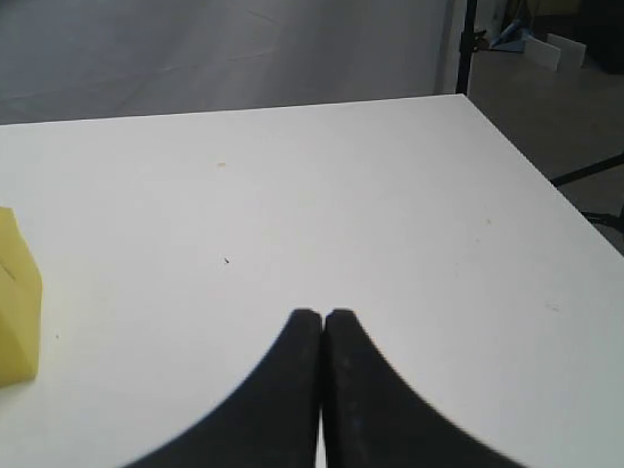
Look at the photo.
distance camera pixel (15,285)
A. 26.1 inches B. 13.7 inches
B
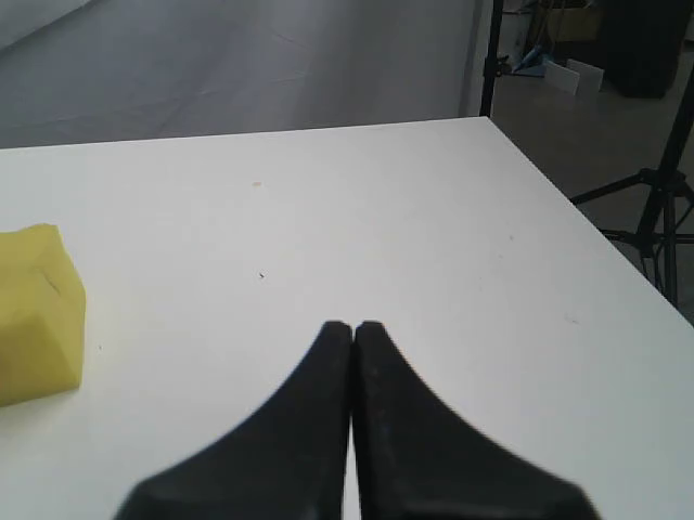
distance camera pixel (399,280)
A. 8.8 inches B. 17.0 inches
B
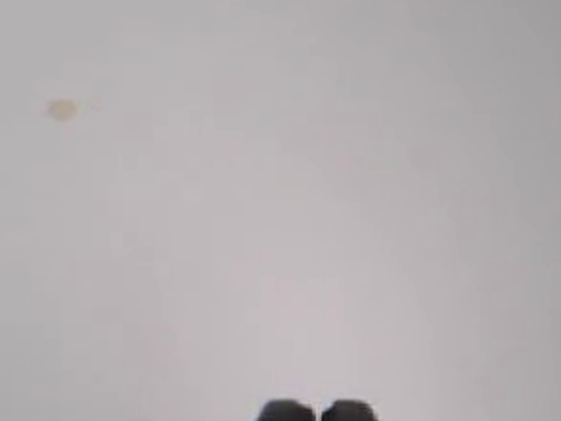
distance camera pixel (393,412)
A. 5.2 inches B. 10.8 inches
B
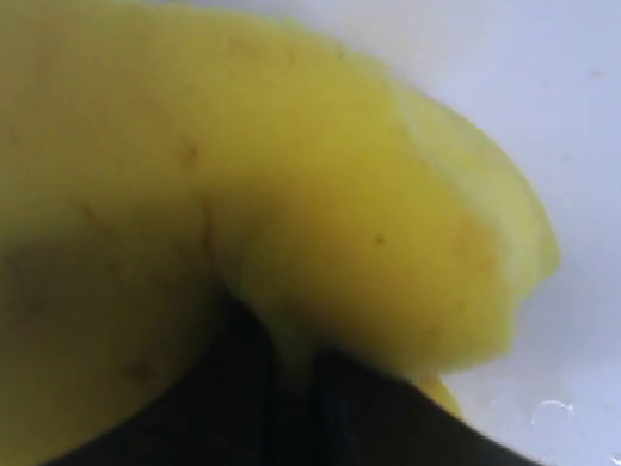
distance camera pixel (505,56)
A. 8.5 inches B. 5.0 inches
B
